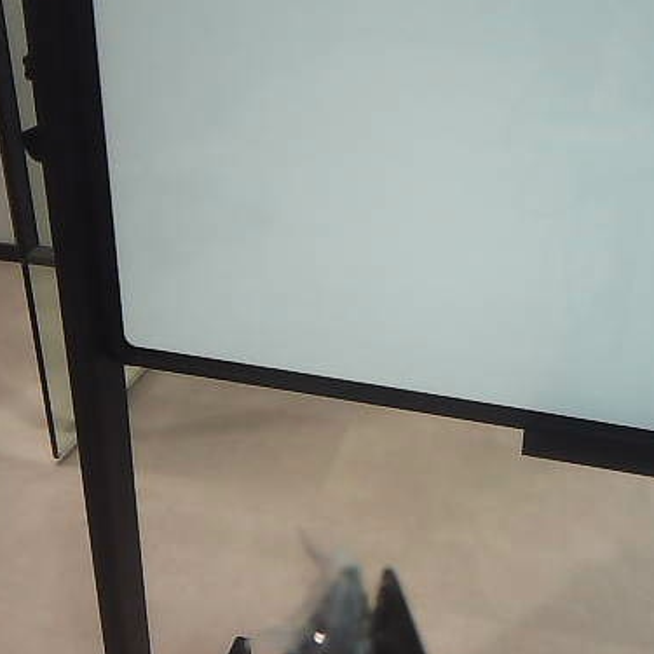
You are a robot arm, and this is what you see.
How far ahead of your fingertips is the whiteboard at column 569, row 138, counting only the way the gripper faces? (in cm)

38.7 centimeters

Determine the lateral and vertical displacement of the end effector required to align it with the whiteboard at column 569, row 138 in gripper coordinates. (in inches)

3.2 inches to the right, then 2.9 inches down

